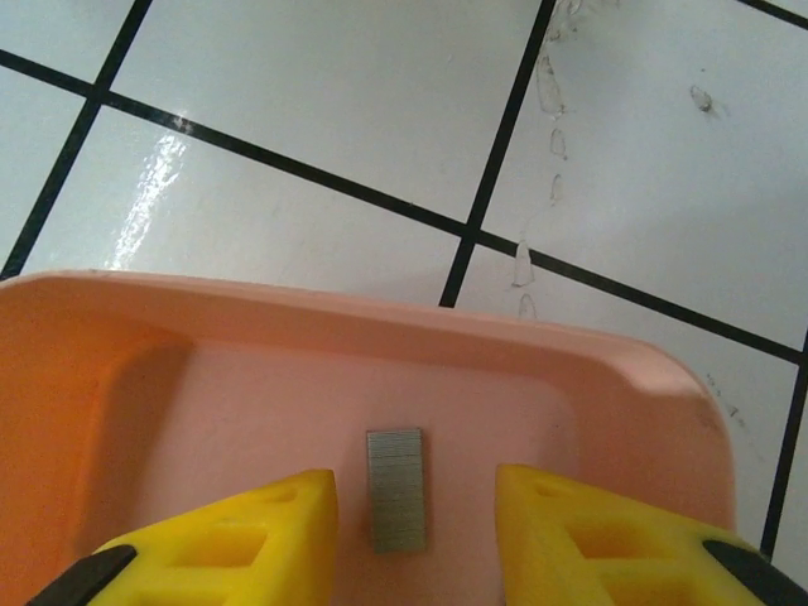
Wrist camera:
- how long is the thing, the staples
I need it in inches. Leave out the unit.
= 1.1
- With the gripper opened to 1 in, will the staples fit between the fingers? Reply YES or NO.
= YES
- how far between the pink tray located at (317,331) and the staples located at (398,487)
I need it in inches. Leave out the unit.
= 1.7
